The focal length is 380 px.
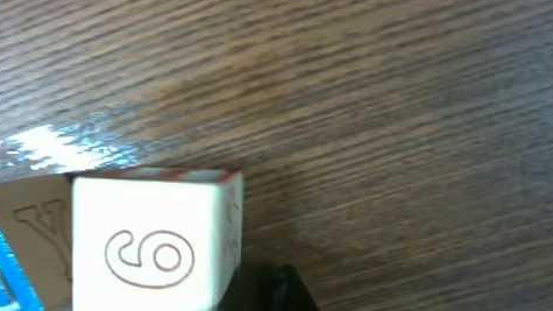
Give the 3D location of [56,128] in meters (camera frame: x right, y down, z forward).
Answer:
(-0.061, -0.007, 0.104)

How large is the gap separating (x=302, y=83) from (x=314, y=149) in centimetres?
1.8

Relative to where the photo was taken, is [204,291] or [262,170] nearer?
[204,291]

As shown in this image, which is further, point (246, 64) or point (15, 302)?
point (246, 64)

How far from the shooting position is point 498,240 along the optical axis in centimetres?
9.8

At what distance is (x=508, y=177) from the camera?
97mm

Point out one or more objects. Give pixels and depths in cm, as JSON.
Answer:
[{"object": "white cube", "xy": [150, 255], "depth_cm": 7.2}]

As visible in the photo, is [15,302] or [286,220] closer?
[15,302]

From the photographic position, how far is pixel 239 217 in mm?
96

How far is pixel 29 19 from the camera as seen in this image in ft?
0.34

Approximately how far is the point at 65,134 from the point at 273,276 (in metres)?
0.07

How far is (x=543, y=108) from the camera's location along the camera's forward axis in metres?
0.10

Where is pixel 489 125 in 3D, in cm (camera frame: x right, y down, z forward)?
(5.4, -0.8, 9.7)

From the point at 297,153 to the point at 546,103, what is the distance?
0.211 feet

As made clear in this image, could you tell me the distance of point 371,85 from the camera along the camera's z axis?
0.321 ft

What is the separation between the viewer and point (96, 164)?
0.10m

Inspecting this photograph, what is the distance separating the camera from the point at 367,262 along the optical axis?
3.95 inches
